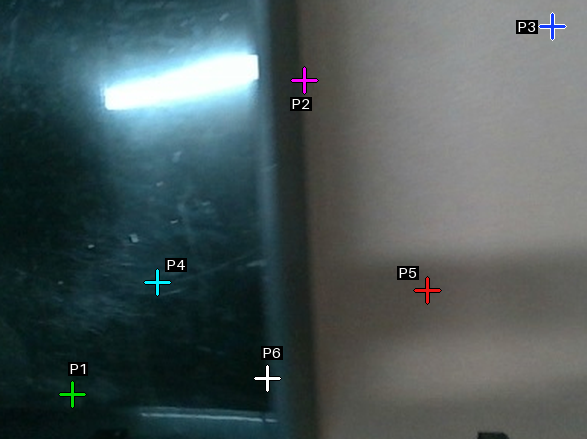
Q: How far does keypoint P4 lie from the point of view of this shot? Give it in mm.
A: It's roughly 246 millimetres from the lens.
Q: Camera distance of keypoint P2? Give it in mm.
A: 236 millimetres, roughly.
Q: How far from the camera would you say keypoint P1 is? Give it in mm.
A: About 254 millimetres from the camera.
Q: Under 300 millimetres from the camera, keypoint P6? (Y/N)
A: Y
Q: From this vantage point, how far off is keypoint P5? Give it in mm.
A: Approximately 231 millimetres.
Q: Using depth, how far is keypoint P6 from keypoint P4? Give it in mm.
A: My estimate is 59 millimetres.
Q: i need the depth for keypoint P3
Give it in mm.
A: I'd estimate 216 millimetres.
